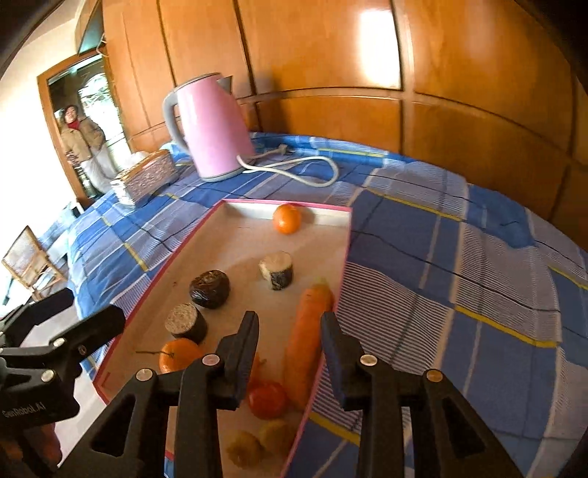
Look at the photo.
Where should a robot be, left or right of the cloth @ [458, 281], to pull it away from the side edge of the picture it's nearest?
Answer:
left
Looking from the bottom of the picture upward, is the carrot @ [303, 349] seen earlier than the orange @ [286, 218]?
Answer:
yes
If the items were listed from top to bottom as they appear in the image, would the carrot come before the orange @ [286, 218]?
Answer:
no
